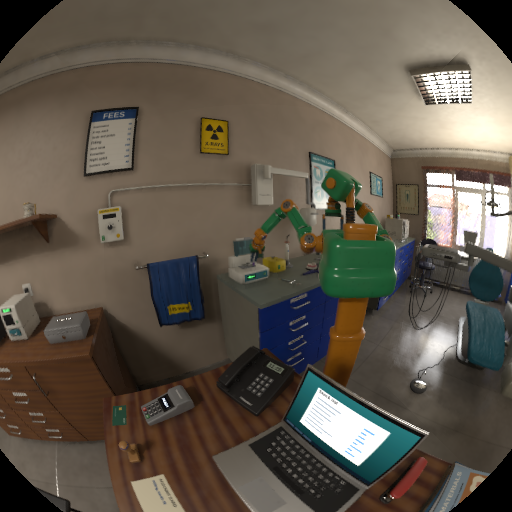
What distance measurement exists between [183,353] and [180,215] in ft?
3.430

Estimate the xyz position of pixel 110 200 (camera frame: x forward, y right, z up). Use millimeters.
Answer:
(886, -863, 329)

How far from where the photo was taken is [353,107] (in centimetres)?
167.8

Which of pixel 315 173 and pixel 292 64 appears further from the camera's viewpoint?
pixel 315 173

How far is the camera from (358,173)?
7.405 ft

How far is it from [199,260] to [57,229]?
3.289 ft

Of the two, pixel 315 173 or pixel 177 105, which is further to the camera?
pixel 315 173

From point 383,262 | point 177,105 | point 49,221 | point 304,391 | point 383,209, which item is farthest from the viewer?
point 383,209

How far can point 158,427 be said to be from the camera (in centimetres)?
36.0

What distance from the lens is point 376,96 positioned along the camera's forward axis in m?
1.308

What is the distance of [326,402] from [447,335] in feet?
8.071

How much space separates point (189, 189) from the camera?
1155mm

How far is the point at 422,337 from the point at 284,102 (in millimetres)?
2899

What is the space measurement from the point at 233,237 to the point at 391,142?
3.459 metres

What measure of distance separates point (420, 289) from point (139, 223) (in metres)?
4.181

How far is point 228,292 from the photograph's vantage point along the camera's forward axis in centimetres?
124.0

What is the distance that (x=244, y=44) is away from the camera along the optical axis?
0.818 metres

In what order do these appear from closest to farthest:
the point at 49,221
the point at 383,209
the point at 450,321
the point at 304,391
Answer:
the point at 304,391 → the point at 49,221 → the point at 450,321 → the point at 383,209

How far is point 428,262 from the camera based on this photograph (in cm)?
248.6

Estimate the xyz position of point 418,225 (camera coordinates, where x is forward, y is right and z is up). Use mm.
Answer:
(2847, 3223, 605)

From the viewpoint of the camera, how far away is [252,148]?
1.343 meters

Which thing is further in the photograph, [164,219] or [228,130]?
[228,130]

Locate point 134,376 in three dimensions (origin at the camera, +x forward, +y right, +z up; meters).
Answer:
(1.098, -0.954, -0.946)
